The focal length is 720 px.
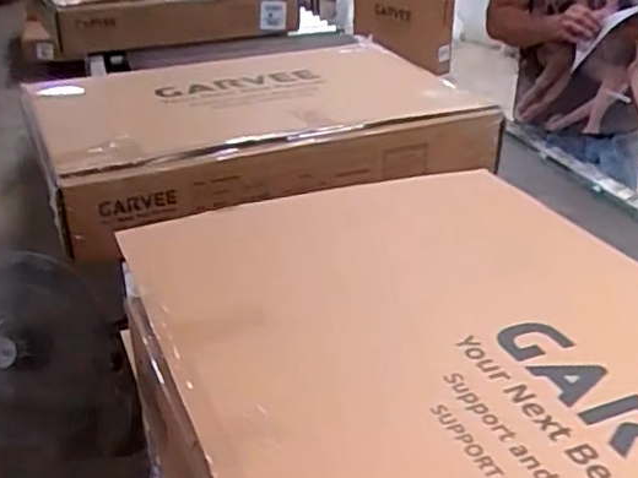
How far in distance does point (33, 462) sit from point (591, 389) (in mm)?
1499

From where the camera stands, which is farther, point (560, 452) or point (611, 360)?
point (611, 360)

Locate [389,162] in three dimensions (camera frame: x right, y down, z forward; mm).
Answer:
(131, -142, 1338)

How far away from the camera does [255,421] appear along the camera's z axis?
661mm

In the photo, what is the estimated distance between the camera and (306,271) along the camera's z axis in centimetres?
110.9

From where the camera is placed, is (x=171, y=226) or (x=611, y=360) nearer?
(x=611, y=360)

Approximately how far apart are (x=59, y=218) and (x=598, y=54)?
1.23m

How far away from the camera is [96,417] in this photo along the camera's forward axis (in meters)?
1.90

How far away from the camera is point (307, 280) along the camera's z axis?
1101 millimetres

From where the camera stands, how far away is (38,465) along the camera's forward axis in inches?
69.44

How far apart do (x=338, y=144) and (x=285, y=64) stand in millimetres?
469

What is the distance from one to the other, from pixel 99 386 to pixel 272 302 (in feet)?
3.21

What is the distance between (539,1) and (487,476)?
144.0 cm

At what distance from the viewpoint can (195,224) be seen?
1011 mm

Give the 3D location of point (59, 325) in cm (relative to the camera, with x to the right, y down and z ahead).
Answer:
(-66.1, 22.0, 181.2)

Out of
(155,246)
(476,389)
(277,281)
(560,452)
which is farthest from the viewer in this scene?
(277,281)

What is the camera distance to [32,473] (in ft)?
5.78

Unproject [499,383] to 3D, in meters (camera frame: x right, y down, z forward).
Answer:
(0.174, 0.138, 0.697)

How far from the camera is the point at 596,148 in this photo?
1877mm

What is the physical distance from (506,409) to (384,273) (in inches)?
19.85

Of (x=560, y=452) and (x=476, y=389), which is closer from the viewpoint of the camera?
(x=560, y=452)

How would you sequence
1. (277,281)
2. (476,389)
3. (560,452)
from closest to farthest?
(560,452) → (476,389) → (277,281)

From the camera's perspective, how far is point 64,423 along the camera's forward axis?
75.22 inches
